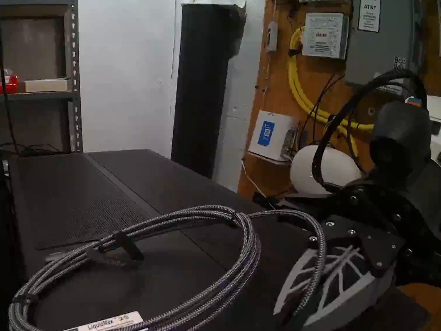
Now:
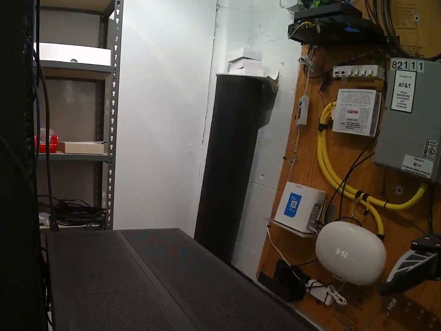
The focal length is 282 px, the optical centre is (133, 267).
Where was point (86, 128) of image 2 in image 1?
[47, 67]
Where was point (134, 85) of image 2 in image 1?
[95, 18]
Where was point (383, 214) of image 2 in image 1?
[356, 136]
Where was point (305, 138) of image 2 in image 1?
[275, 65]
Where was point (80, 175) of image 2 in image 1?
[45, 118]
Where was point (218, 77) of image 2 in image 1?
[184, 7]
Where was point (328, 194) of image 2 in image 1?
[301, 119]
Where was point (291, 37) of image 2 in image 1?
out of view
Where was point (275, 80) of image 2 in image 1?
[243, 9]
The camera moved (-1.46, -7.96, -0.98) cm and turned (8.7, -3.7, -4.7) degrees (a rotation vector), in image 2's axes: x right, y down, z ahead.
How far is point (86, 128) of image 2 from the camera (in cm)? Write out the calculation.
In image 1: (47, 67)
Lens distortion: too large to triangulate
Depth by eye ≈ 152.4 cm
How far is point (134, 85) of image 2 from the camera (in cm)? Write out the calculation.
In image 1: (95, 18)
Lens distortion: too large to triangulate
Depth by eye ≈ 147.9 cm
